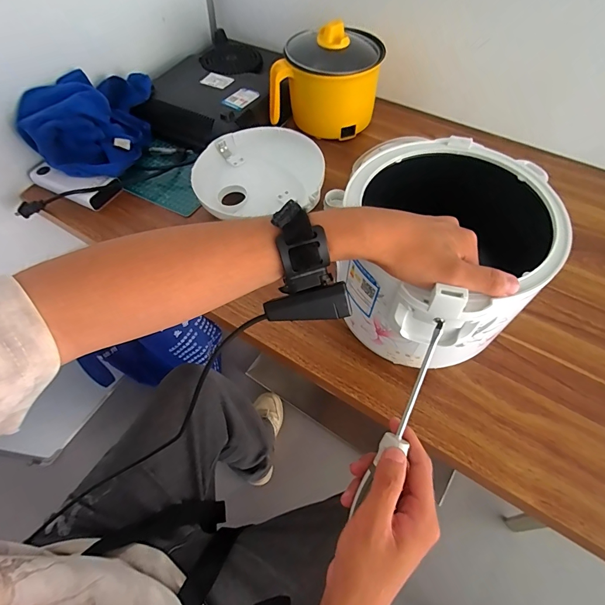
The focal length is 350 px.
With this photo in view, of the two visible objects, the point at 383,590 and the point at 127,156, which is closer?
the point at 383,590

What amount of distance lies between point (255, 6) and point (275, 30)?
77mm

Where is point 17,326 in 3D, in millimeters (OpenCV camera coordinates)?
(-171, 15, 217)

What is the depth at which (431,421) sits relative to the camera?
39.3cm

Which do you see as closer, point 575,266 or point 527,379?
point 527,379

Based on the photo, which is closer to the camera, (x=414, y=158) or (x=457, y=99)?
(x=414, y=158)

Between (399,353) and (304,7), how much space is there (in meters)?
1.056

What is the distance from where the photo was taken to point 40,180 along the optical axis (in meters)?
0.629

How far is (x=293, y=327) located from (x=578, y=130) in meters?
0.631

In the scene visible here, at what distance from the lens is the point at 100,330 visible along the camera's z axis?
0.243 m

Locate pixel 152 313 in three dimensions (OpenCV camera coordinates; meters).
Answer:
(-0.104, 0.008, 0.248)

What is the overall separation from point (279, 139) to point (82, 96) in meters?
0.324

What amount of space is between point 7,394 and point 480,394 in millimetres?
436

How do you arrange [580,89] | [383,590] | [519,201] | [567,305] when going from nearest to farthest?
[383,590]
[519,201]
[567,305]
[580,89]

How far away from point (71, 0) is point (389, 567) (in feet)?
3.754

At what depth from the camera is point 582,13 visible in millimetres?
541

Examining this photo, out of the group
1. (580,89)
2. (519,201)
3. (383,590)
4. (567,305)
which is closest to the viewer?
(383,590)

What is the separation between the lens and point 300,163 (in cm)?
63.0

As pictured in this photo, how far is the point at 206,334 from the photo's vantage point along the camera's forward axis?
3.433 ft

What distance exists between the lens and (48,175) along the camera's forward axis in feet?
2.037

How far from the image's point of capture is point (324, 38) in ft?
1.907

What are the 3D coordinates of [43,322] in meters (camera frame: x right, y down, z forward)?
(-0.162, 0.013, 0.226)

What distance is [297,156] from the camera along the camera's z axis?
62.5cm
